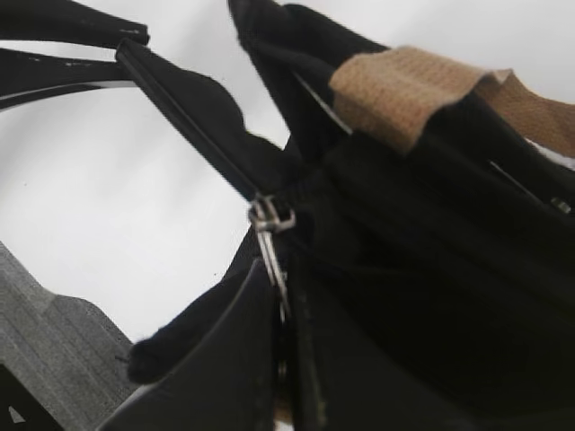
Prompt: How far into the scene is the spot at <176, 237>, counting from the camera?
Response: 13.7 in

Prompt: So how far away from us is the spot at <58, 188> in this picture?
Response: 15.1 in

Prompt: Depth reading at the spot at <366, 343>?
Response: 3.1 in

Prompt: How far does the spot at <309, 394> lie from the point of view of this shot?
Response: 2.5 in

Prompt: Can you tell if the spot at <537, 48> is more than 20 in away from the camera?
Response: nope

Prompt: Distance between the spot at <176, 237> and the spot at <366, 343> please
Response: 11.4 in

